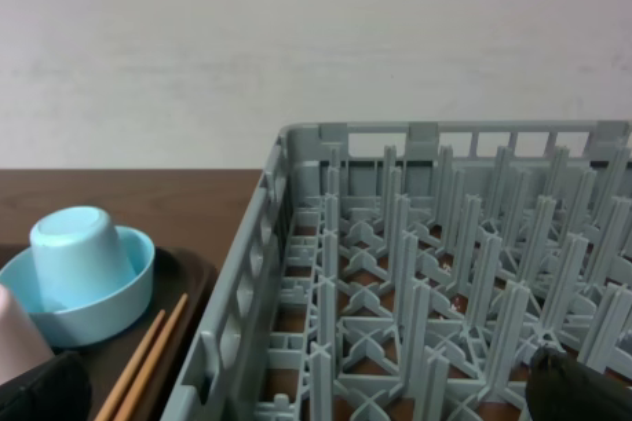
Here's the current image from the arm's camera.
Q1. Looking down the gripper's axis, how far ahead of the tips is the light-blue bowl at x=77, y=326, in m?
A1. 0.194 metres

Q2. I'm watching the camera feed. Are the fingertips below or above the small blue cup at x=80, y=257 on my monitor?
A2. Below

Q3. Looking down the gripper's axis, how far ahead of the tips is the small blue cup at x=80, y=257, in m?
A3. 0.204 metres

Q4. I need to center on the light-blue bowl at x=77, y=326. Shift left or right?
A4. Left

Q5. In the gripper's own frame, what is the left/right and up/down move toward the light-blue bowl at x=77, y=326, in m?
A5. 0.164 metres left / 0.131 metres down

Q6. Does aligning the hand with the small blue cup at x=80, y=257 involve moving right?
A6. No

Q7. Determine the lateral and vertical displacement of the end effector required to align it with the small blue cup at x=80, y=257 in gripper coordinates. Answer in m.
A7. 0.156 metres left / 0.079 metres down

